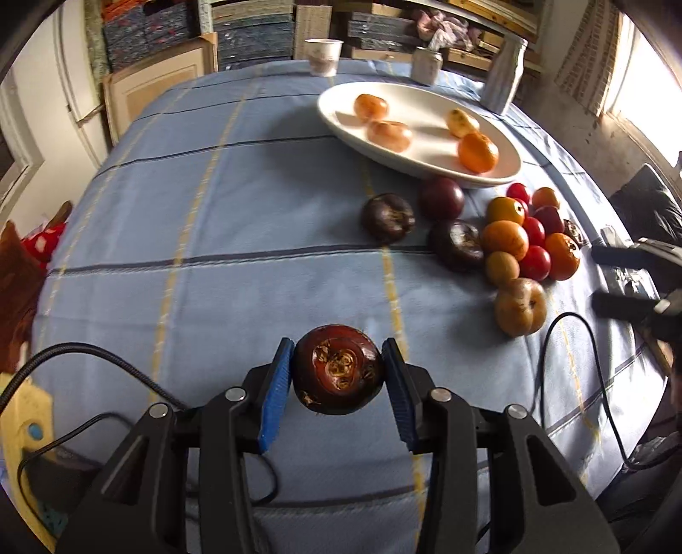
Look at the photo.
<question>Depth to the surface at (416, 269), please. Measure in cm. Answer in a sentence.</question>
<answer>The distance from the camera to the surface at (416, 269) is 18.3 centimetres.</answer>
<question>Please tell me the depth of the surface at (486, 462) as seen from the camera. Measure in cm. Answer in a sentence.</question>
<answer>From the viewpoint of this photo, the surface at (486, 462) is 11.1 centimetres away.</answer>
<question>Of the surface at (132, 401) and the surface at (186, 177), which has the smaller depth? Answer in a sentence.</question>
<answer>In this photo, of the surface at (132, 401) and the surface at (186, 177), the one closer to the camera is the surface at (132, 401).</answer>
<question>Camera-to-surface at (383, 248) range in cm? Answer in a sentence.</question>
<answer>The z-distance from the camera to the surface at (383, 248) is 19.0 centimetres.</answer>
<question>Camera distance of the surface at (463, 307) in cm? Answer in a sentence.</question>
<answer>The distance between the lens and the surface at (463, 307) is 16.9 centimetres.</answer>
